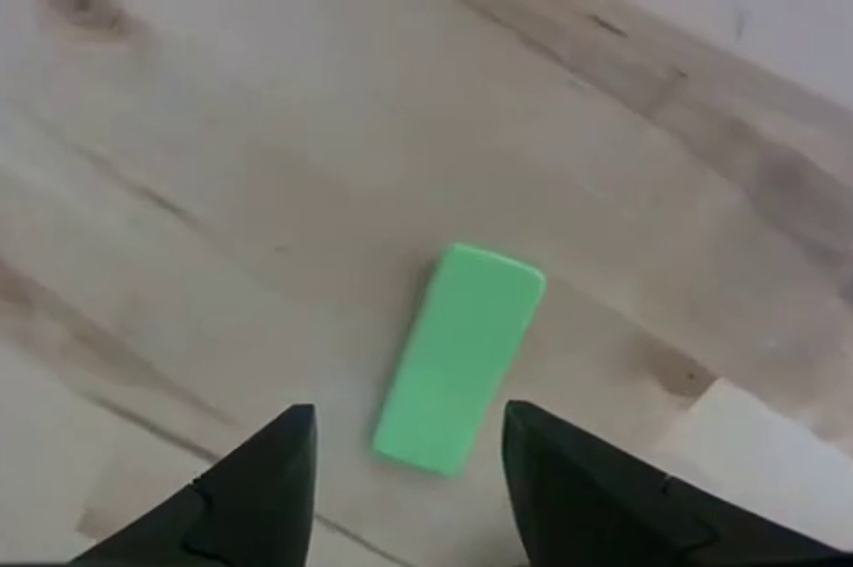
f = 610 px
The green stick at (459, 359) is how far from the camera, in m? 0.133 m
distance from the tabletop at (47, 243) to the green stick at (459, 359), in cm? 9.8 cm
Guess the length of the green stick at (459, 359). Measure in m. 0.052 m
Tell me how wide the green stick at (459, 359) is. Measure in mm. 22 mm
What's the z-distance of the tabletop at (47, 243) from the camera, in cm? 14.1 cm
